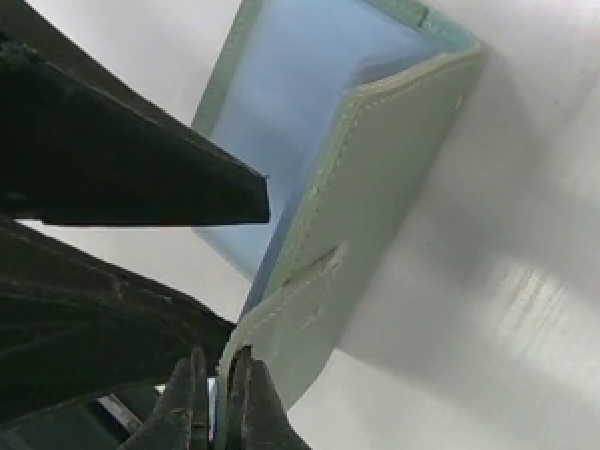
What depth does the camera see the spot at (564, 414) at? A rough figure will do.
It's roughly 21 centimeters from the lens.
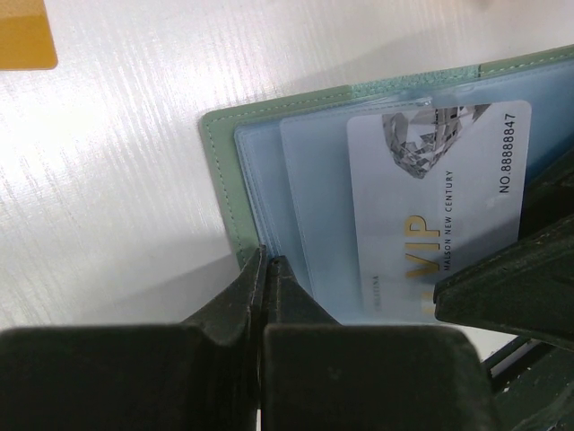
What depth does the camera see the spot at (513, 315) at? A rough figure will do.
It's roughly 11 centimeters from the lens.
